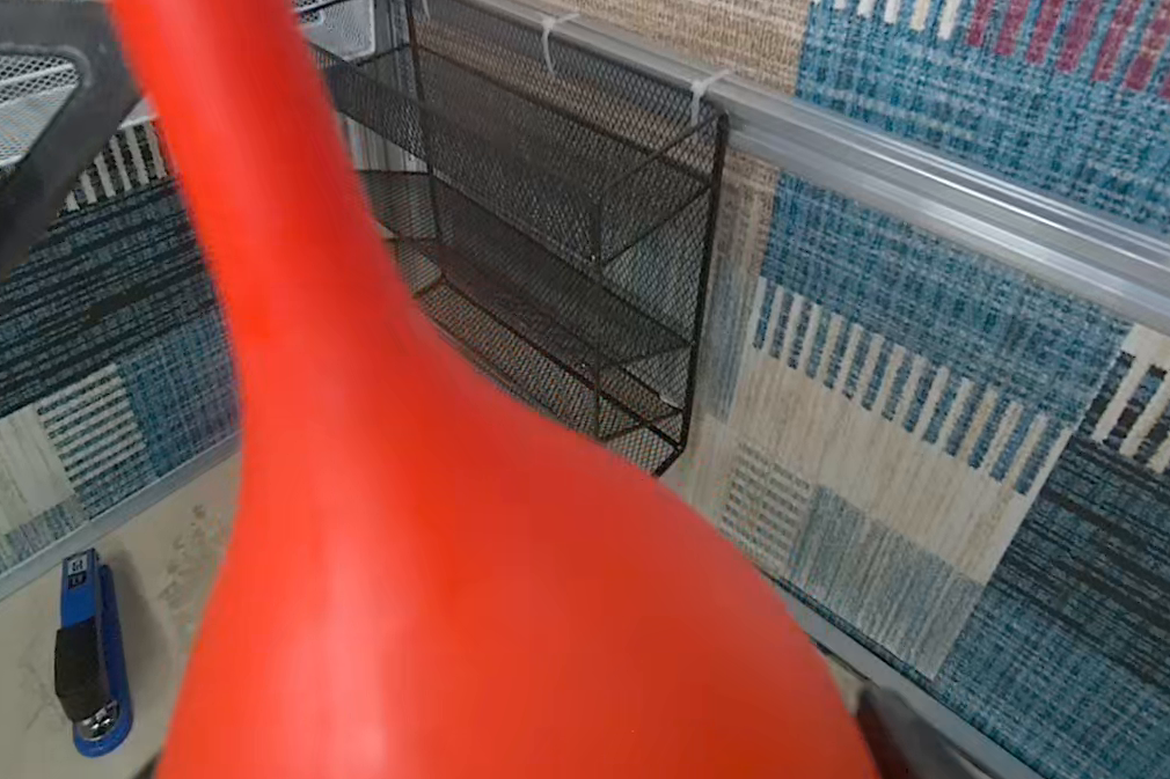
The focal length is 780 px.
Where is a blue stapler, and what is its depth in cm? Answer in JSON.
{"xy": [94, 664], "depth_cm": 54.9}
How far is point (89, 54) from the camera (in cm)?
15.6
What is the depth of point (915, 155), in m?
0.428
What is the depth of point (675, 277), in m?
0.581
